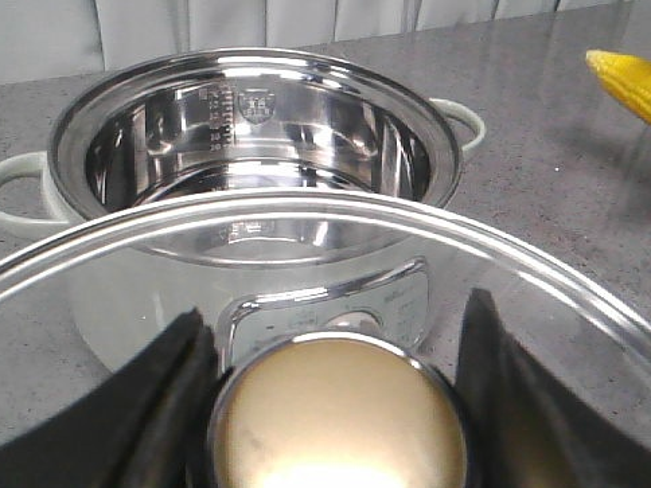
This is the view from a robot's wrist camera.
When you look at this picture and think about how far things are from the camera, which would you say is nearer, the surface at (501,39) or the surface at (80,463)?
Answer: surface at (80,463)
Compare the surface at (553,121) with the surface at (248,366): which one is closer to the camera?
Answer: surface at (248,366)
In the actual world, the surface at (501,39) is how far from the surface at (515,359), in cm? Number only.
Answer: 85.8
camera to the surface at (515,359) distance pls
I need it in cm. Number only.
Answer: 10.3
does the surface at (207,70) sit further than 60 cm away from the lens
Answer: no
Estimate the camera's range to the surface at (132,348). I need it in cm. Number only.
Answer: 35.7
